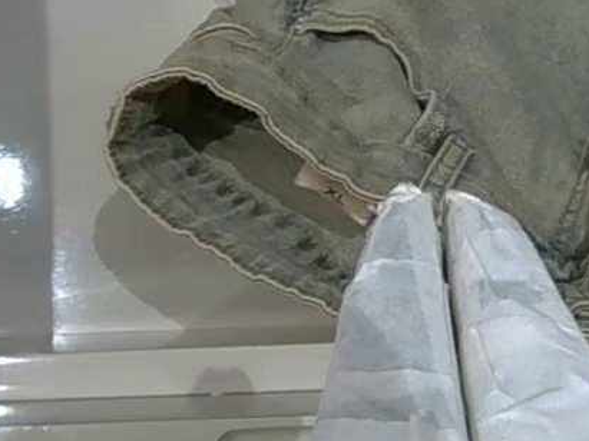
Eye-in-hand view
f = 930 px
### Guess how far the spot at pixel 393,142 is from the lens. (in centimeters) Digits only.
34.2

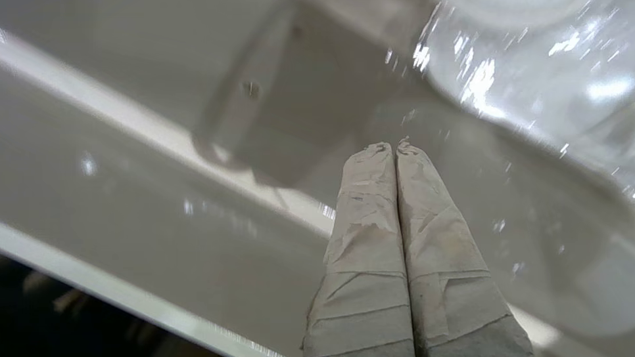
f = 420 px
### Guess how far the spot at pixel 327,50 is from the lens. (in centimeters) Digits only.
22.9

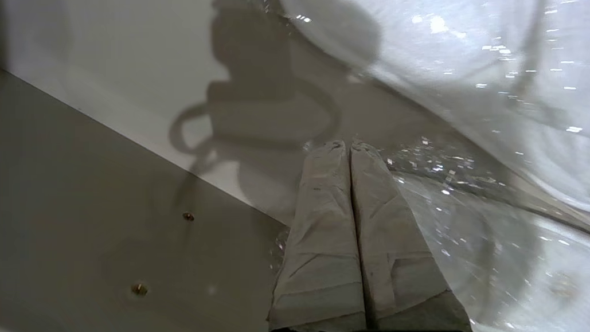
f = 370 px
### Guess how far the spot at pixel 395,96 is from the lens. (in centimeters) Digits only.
20.9

